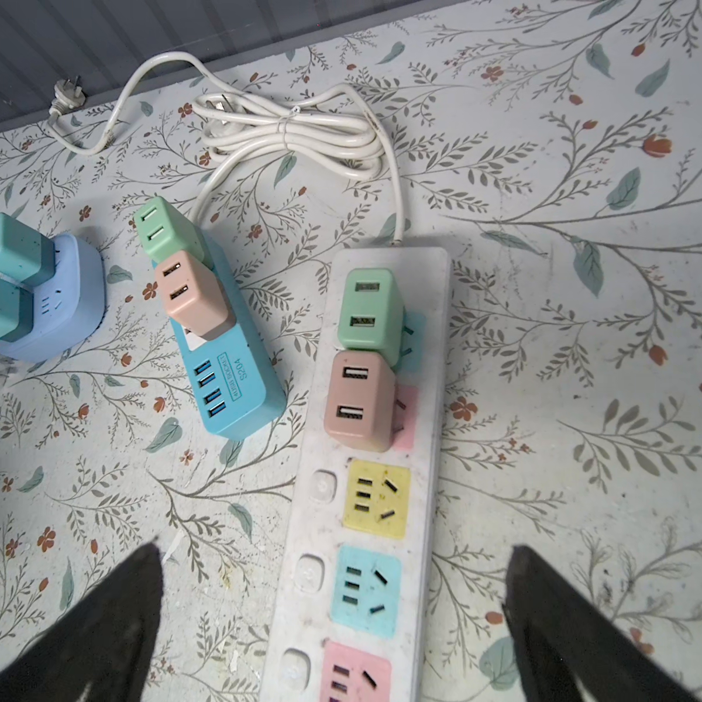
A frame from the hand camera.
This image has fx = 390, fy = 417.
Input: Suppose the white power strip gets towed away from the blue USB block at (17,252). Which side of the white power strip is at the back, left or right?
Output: left
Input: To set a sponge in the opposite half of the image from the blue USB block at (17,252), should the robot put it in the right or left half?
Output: right
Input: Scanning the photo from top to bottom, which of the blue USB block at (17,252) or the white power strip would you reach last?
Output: the white power strip
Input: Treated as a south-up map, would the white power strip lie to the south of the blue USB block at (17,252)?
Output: no
